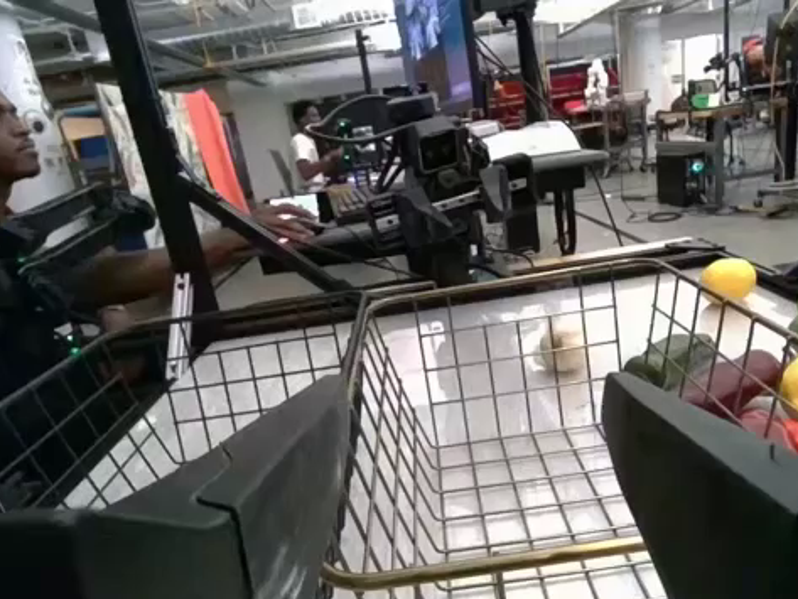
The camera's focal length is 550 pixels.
Measured from the fingertips in the gripper frame, the basket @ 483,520 lies 26 millimetres to the right, 196 millimetres down and 185 millimetres forward.
The remaining forward travel before the fingers are even with the cucumber @ 685,353 is 321 millimetres.
To line up with the cucumber @ 685,353, the gripper must shift right.
